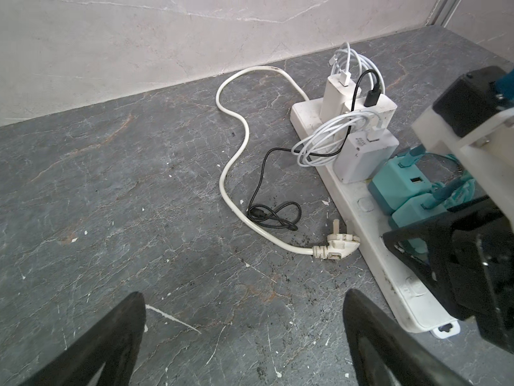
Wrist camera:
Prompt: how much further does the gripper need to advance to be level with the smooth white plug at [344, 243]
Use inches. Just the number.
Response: 4.9

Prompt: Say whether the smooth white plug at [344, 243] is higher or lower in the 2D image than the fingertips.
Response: Higher

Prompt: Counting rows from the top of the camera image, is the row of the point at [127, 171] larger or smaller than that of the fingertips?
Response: Smaller

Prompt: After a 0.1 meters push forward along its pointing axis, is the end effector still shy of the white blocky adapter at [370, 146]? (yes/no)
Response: Yes

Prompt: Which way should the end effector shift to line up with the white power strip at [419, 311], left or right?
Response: right

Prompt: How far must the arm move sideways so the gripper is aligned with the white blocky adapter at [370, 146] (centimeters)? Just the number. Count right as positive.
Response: 13.6

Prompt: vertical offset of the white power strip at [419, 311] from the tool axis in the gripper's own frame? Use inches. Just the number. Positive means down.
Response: 3.8

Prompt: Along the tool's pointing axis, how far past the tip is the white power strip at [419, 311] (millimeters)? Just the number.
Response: 63

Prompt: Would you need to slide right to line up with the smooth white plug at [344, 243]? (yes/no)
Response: Yes

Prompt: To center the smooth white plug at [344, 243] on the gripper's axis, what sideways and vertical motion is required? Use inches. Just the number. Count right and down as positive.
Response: 4.4, 2.9

